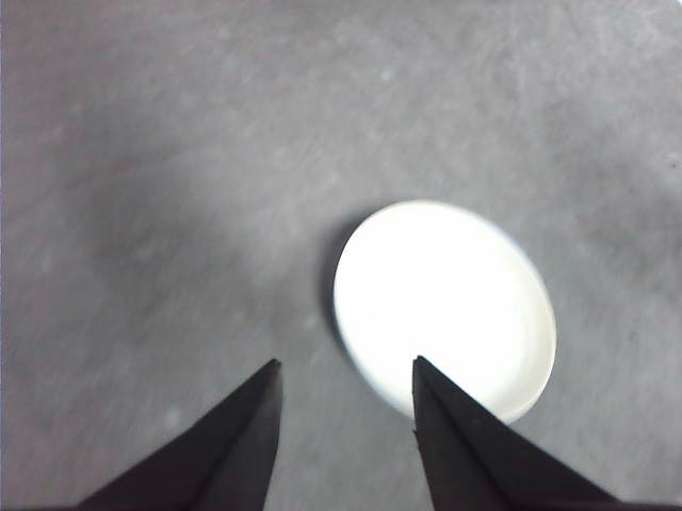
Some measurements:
Q1. For alignment with the white plate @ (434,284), what lateral step should the arm take, in centimetres? No need to be exact.
A1. right 8 centimetres

